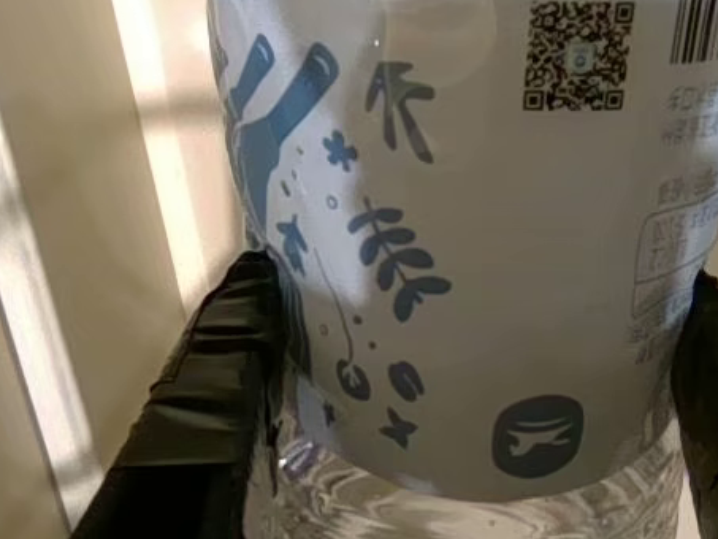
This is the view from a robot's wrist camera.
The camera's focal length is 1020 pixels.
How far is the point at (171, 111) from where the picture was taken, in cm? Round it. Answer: Roughly 25cm from the viewpoint.
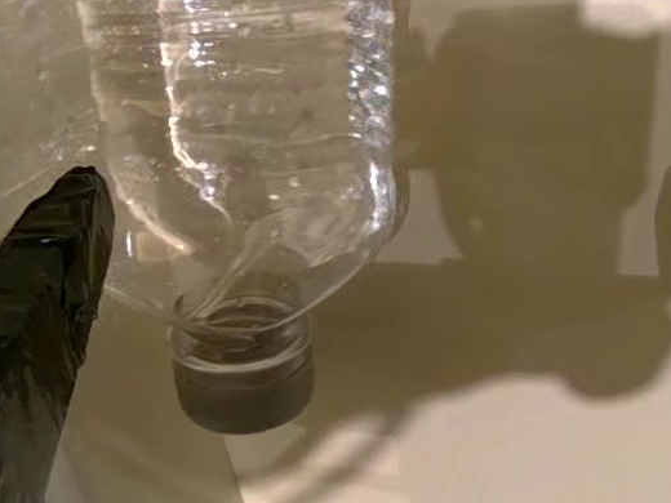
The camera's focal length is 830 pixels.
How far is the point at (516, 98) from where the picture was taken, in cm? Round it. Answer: Roughly 17cm from the viewpoint.
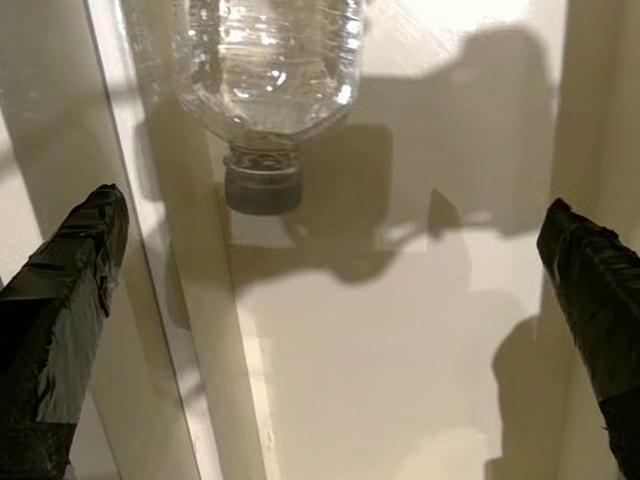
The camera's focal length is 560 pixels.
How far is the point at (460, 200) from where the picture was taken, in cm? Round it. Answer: Roughly 25cm from the viewpoint.
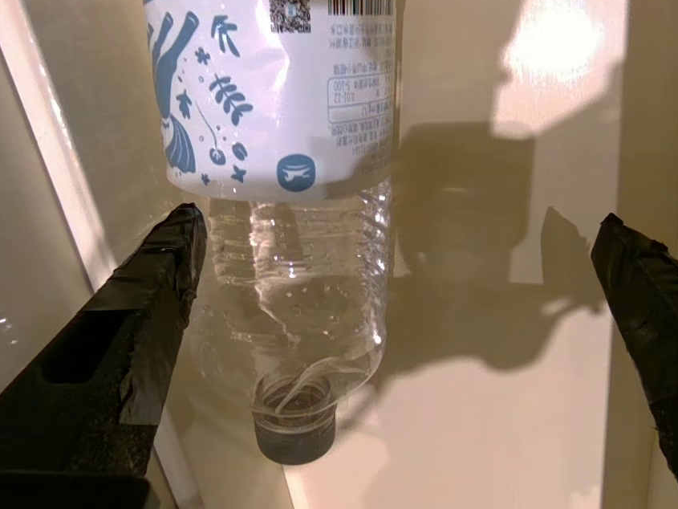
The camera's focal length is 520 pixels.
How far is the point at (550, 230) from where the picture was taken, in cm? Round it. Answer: Roughly 17cm from the viewpoint.
